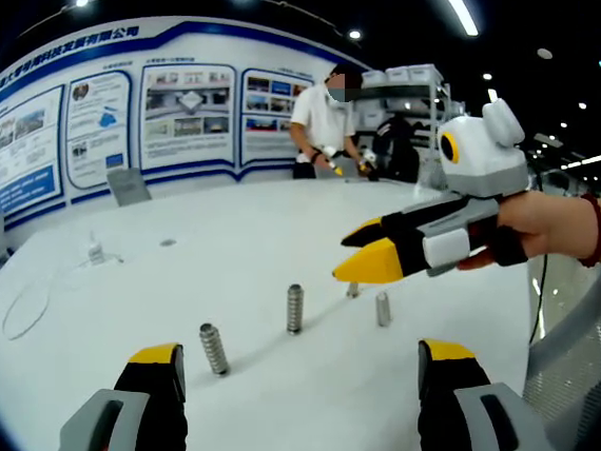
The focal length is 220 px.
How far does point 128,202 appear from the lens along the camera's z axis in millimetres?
1057

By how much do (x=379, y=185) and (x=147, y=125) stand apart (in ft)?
6.44

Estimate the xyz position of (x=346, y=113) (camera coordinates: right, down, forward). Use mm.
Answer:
(342, -844, 1502)

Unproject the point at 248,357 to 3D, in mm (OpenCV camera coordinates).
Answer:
(-49, 124, 180)

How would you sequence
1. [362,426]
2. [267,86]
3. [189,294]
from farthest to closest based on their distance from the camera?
[267,86]
[189,294]
[362,426]

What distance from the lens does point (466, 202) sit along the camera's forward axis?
5.96 inches

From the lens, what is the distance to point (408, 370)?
16.1 centimetres

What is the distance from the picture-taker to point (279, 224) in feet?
1.78

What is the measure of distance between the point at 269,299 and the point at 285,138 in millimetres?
2473

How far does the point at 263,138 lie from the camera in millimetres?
2298

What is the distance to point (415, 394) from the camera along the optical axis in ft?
0.44

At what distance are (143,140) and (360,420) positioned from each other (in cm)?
222.3

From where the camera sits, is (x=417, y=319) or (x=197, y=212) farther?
(x=197, y=212)

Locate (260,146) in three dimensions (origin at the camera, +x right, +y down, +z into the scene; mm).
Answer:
(-428, -865, 2323)

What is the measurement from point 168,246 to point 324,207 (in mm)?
482

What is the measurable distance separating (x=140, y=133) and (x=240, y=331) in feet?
6.84

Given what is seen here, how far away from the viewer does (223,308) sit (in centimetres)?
24.7

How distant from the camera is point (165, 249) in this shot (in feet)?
1.28

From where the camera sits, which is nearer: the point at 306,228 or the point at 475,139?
the point at 475,139

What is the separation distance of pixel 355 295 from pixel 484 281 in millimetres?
263

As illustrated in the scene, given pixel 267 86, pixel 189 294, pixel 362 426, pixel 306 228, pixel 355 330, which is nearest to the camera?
pixel 362 426

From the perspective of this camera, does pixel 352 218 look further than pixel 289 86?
No

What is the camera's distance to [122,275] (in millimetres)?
287
